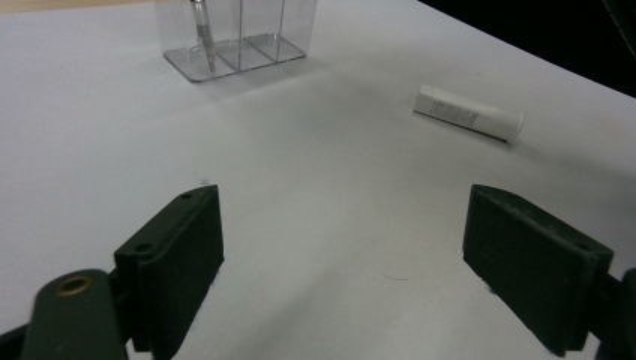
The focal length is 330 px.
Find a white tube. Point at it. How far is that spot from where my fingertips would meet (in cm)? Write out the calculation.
Where the fingertips would meet: at (345, 201), depth ≈ 11.4 cm
White tube: at (440, 104), depth ≈ 28.1 cm
Ahead = object depth - fingertip depth = 28.1 - 11.4 = 16.7 cm
Right of the fingertips ≈ 9.7 cm
Down from the fingertips ≈ -7.3 cm
Straight-line distance = √(ahead² + right² + down²) = √(16.7² + 9.7² + (-7.3)²) = 20.6 cm
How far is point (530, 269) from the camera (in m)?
0.072
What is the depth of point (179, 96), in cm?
24.7
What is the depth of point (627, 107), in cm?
39.1
